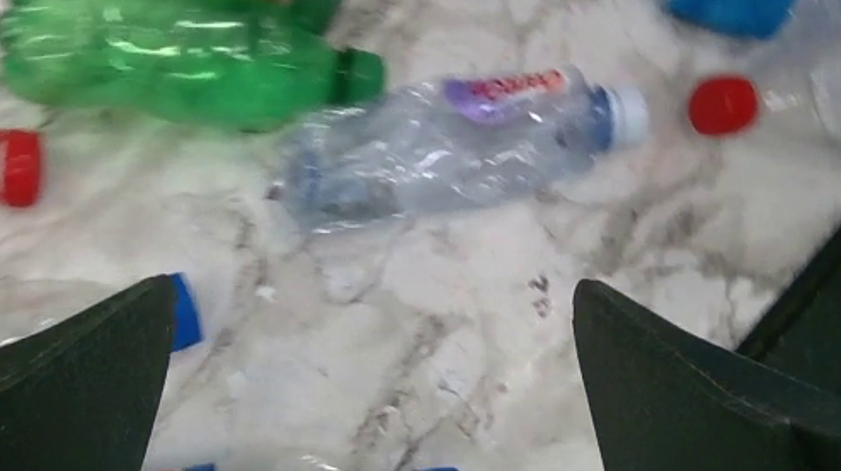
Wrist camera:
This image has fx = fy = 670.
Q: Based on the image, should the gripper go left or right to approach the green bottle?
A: left
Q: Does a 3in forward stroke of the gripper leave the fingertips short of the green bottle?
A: yes
